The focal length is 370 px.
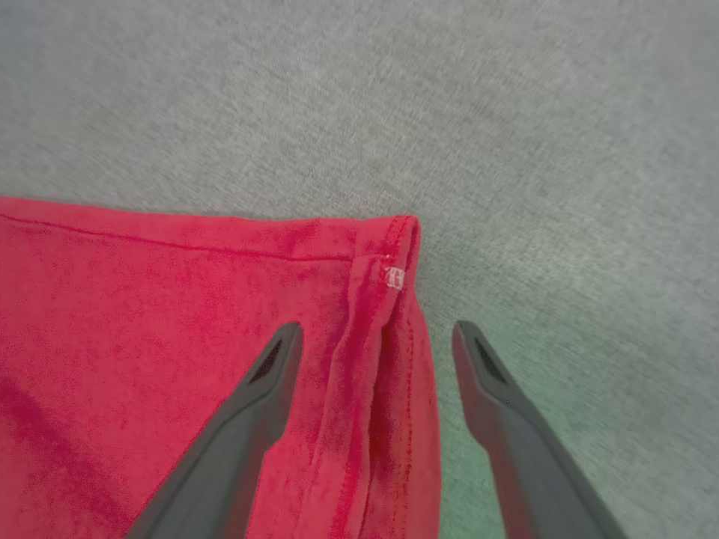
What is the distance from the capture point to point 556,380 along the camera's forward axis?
0.13 meters

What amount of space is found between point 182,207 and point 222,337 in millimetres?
52

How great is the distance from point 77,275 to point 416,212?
130mm

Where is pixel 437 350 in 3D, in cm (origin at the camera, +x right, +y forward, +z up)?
(2.8, 13.1, -2.9)

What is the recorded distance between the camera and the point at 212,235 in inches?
5.46

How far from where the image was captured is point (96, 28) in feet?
0.51

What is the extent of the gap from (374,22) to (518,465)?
166 mm

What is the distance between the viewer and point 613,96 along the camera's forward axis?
0.15 meters

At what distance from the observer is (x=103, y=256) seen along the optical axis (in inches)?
5.52

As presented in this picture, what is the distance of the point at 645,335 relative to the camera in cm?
13.1

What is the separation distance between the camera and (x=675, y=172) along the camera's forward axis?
142 millimetres

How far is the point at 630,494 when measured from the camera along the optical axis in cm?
12.4

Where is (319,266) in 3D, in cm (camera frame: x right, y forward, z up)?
(-1.5, 13.9, 0.1)

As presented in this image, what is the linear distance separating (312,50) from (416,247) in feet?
0.30

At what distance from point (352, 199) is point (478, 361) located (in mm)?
76

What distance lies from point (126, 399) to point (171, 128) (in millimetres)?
104

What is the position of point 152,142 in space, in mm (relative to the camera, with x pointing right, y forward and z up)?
(-81, 145, 50)

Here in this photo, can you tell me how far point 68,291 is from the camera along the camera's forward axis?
139 mm
